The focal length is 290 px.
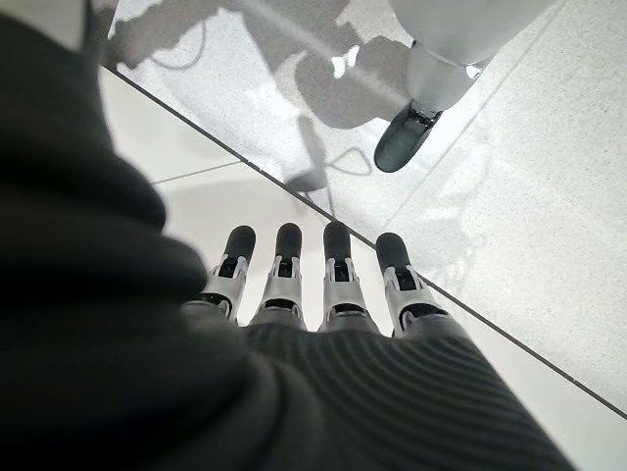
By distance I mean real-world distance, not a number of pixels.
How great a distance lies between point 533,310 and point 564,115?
355 millimetres

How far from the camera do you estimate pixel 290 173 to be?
0.591 m

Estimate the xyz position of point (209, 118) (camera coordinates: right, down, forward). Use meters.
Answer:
(-0.164, -0.246, 0.594)

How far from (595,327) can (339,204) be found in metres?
0.526

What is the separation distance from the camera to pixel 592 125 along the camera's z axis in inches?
19.11

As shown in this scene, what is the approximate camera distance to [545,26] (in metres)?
0.465

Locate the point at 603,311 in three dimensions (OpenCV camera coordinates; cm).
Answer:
(58.2, 13.4, 53.2)

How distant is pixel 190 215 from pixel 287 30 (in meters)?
0.410

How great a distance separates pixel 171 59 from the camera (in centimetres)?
57.9

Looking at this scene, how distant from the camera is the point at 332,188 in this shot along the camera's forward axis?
1.911ft

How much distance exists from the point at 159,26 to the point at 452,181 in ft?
2.100

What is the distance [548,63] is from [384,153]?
296 millimetres

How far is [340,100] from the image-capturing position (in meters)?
0.539

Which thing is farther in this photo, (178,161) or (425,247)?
(425,247)

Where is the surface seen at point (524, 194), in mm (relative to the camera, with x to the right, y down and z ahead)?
(435, -82, 542)

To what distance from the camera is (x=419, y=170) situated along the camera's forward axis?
1.831 feet

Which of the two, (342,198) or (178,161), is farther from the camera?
(342,198)

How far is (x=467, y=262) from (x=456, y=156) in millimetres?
206

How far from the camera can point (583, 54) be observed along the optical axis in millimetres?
462

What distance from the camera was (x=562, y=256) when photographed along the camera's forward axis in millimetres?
541
